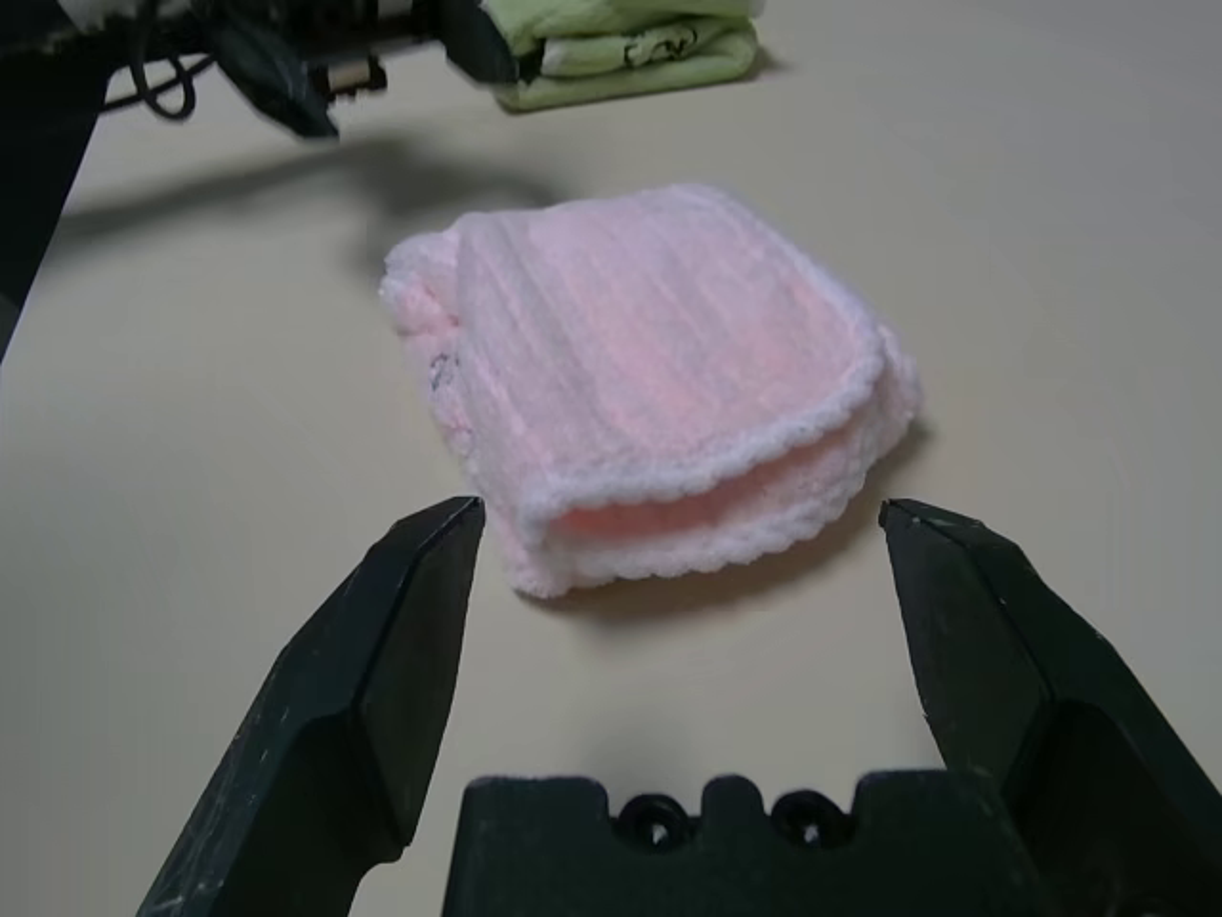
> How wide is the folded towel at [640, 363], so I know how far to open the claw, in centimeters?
13.0 cm
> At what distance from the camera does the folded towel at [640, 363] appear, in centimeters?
21.2 cm
